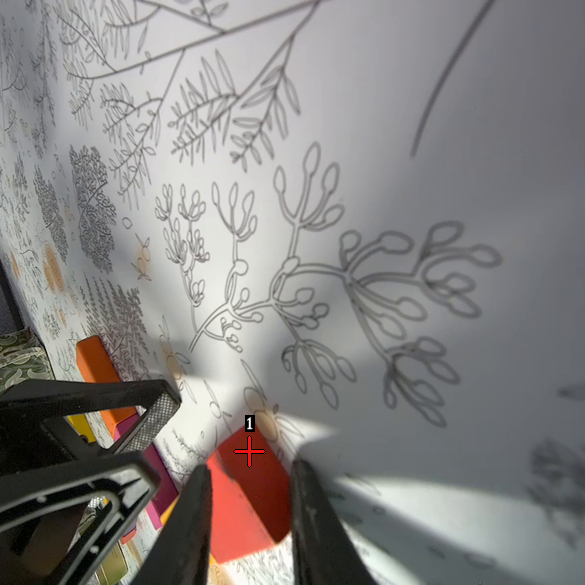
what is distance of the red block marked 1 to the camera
Around 10.0 centimetres
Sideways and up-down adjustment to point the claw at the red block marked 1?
Left: 0.0 centimetres / up: 0.3 centimetres
